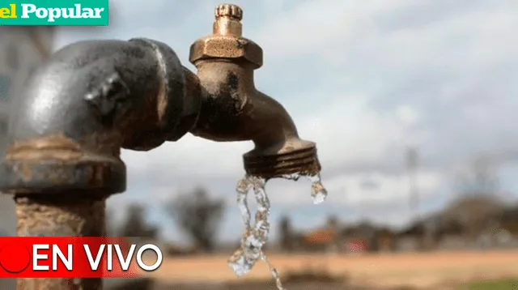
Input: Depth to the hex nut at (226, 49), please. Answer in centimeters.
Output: 33.0 cm
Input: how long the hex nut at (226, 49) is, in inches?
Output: 1.0 in
